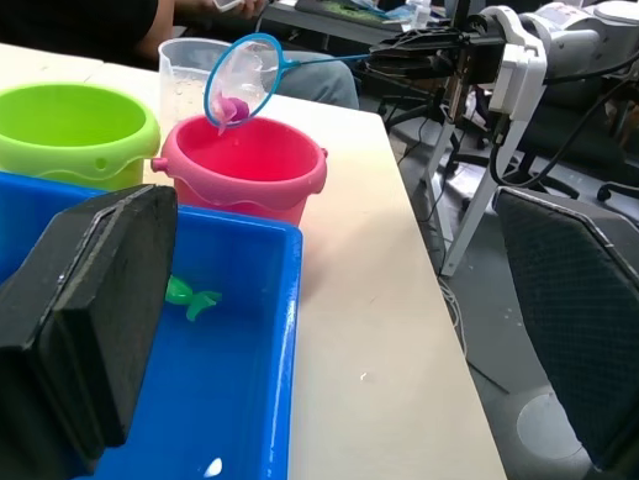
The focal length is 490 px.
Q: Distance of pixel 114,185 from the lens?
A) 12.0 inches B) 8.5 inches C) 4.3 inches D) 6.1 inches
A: A
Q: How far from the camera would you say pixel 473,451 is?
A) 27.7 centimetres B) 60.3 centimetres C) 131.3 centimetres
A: A
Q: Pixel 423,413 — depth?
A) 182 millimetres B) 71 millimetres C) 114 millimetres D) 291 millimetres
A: D
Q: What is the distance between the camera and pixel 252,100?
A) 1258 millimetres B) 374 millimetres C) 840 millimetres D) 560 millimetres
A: B
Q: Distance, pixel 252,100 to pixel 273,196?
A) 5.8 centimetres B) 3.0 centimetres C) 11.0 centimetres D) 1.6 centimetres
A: C
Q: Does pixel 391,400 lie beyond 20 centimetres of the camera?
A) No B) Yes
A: B
